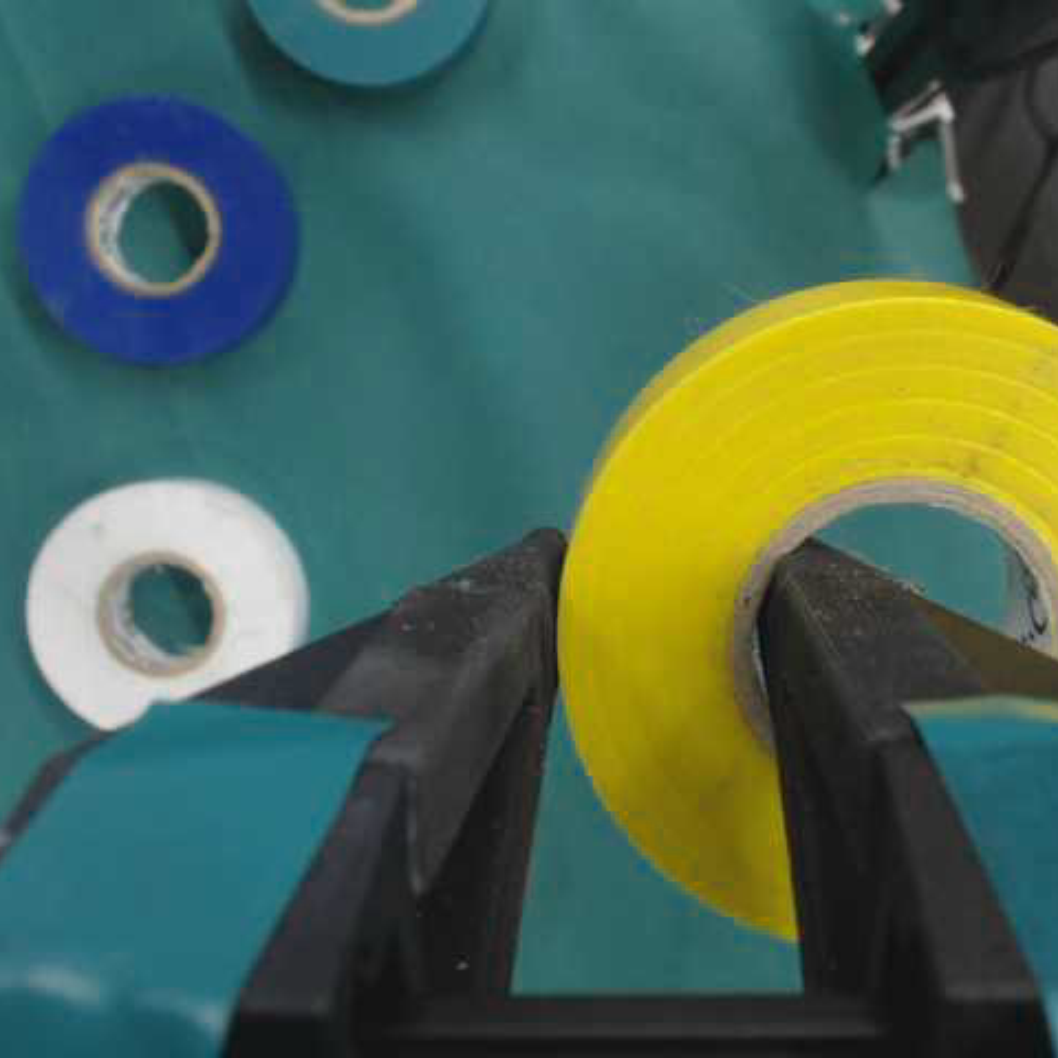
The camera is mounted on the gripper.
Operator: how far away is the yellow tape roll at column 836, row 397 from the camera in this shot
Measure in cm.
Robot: About 13.3 centimeters.
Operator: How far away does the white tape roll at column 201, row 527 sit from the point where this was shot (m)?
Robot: About 0.408 meters.
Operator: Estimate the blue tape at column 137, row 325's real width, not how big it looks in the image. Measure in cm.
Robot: About 7.8 centimeters.
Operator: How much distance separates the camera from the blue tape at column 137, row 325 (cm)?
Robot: About 40.3 centimeters.
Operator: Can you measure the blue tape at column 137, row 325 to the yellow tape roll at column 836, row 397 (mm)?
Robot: About 319 millimeters.
